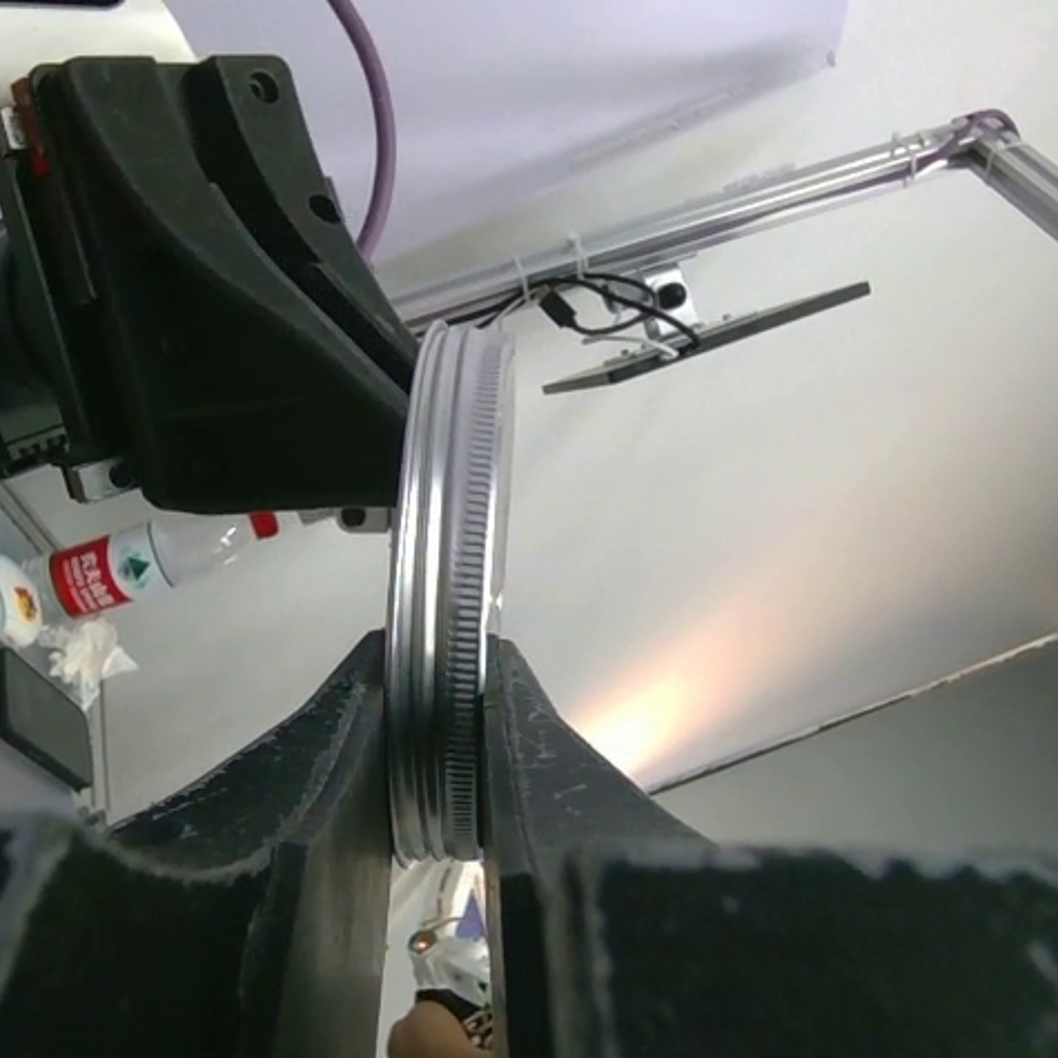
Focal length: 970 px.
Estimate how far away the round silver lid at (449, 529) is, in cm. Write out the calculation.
Actual span ≈ 7.1 cm
Endpoints: (428, 858), (462, 329)
Span in pixels = √((462 − 428)² + (858 − 329)²) = 530 px
Depth = focal length × actual span / span in pixels = 970 × 7.1 / 530 = 13.0 cm
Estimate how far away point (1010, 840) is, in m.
2.549
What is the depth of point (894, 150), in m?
0.836
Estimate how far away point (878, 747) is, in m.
2.693
